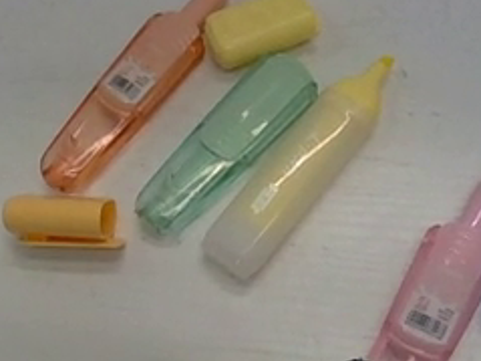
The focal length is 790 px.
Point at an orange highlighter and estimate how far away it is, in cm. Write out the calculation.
Pixel: (168, 47)
Opposite edges: (119, 59), (163, 97)
Span in the image = √((163 - 119)² + (97 - 59)²) = 58 px
Real span ≈ 2.4 cm
Depth = focal length · real span / span in the image = 790 · 2.4 / 58 = 32.7 cm
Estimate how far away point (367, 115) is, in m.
0.292
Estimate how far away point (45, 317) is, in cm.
30.3
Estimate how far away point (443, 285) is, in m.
0.267
